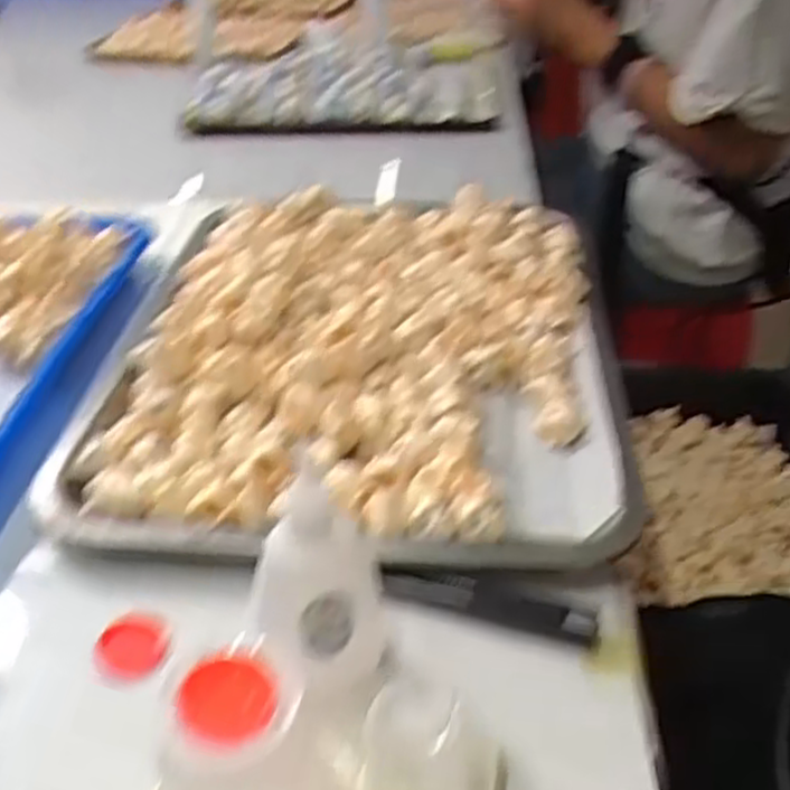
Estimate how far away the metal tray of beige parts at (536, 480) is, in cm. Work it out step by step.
Edges: (37, 472), (645, 515)
Physical size ≈ 33.5 cm
Size in the image = sqrt((645 - 37)^2 + (515 - 472)^2) = 610 px
Focal length ≈ 870 px
Distance from the camera = focal length * physical size / size in the image = 870 * 33.5 / 610 = 47.8 cm
